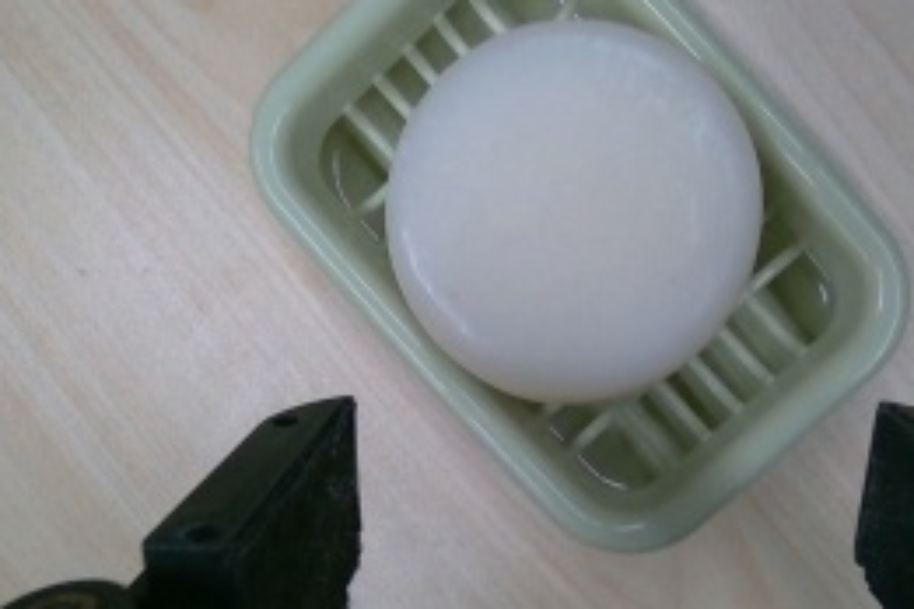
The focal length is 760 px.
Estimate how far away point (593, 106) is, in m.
0.125
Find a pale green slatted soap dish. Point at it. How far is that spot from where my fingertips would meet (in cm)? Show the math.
Where the fingertips would meet: at (594, 432), depth ≈ 11.2 cm
Pale green slatted soap dish: at (824, 358), depth ≈ 14.9 cm
Forward = object depth - fingertip depth = 14.9 - 11.2 = 3.7 cm
Right of the fingertips ≈ 4.8 cm
Down from the fingertips ≈ -1.2 cm
Total distance = √(forward² + right² + down²) = √(3.7² + 4.8² + (-1.2)²) = 6.2 cm
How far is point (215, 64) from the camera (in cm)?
18.1
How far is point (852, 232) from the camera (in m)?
0.145
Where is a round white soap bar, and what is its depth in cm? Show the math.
Position in the image: (576, 208)
Edge pixels: (439, 75), (706, 342)
Span in the image = √((706 - 439)² + (342 - 75)²) = 378 px
Real span ≈ 6.4 cm
Distance = focal length × real span / span in the image = 760 × 6.4 / 378 = 12.9 cm
